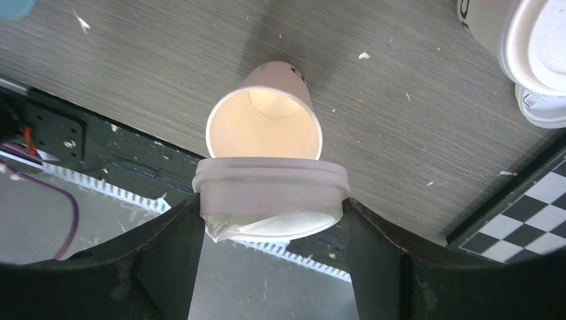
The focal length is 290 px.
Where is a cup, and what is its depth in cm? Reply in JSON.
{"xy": [262, 125], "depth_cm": 28.7}
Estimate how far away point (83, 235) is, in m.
0.484
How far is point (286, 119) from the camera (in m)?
0.296
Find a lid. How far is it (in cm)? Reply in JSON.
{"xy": [543, 108], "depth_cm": 27.8}
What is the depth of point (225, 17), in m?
0.270
